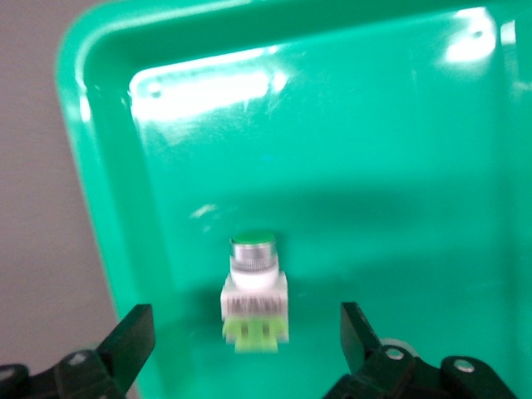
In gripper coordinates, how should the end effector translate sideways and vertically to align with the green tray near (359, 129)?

6 centimetres to the right; 10 centimetres up

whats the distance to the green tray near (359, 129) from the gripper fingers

13 centimetres

